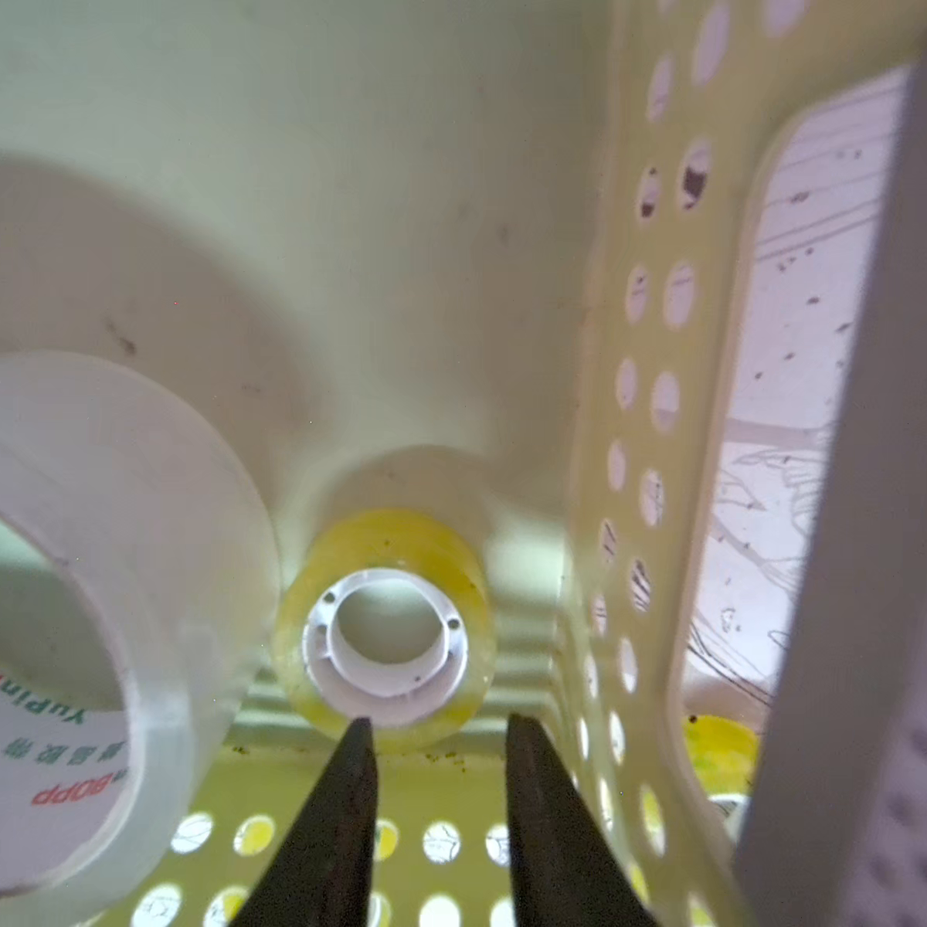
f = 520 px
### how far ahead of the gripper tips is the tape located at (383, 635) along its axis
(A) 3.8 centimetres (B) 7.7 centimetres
(A) 3.8 centimetres

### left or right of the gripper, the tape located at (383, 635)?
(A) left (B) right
(A) left

